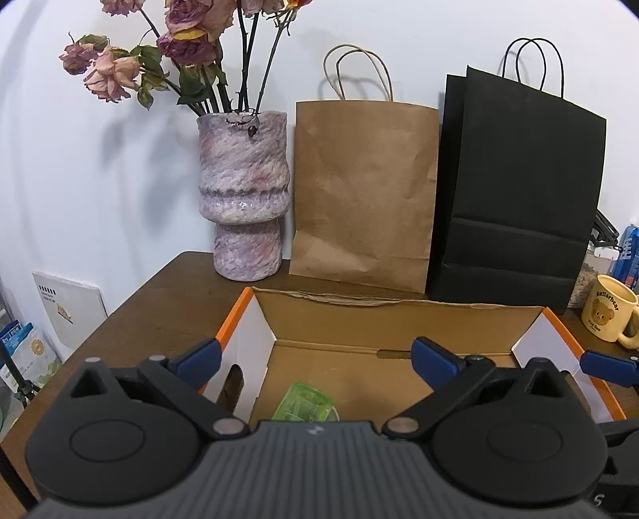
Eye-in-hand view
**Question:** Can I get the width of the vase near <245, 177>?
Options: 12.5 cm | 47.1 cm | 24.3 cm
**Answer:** 12.5 cm

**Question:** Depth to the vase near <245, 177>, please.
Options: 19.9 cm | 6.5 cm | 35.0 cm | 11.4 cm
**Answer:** 35.0 cm

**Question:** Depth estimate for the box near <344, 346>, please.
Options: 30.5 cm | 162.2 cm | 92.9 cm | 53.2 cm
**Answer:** 30.5 cm

